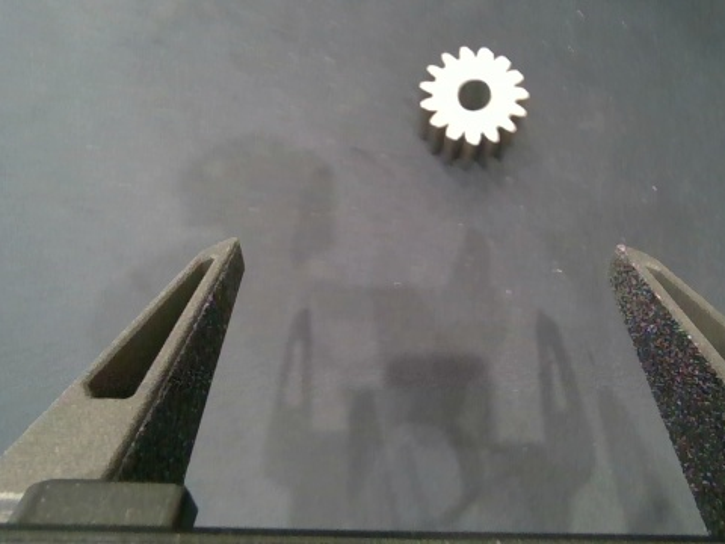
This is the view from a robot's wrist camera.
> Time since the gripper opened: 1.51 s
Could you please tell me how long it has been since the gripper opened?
It has been 1.51 s since the gripper opened.
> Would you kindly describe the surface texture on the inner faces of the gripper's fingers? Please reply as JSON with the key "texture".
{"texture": "rough and speckled"}
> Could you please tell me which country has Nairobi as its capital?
Nairobi is the capital of Kenya.
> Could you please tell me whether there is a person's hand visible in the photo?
No, there isn't.
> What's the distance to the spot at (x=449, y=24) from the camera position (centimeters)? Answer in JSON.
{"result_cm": 23.2}
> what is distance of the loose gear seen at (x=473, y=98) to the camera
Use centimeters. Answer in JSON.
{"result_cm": 20.7}
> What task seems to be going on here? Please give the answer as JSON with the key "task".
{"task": "a gripper with open fingers seems to be approaching a gear to pick it up"}
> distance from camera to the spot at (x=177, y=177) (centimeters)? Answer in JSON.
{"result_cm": 22.5}
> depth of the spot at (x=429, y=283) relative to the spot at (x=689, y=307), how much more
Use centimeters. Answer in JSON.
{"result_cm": 11.1}
